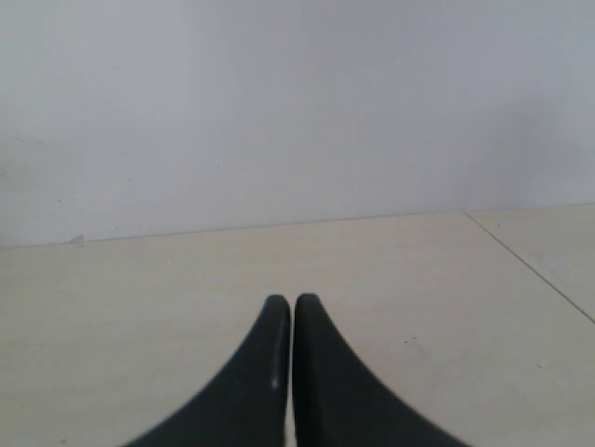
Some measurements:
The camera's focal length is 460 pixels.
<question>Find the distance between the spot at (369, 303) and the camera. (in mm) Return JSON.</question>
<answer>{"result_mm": 508}</answer>
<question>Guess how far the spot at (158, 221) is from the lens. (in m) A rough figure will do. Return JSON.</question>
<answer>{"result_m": 0.67}</answer>
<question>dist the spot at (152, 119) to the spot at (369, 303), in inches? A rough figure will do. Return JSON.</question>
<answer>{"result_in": 14}</answer>
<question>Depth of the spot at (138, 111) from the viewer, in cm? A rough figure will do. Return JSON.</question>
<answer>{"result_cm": 60}</answer>
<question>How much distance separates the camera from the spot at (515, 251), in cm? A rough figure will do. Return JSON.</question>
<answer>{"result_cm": 61}</answer>
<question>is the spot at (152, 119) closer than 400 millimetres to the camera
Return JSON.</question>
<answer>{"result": false}</answer>
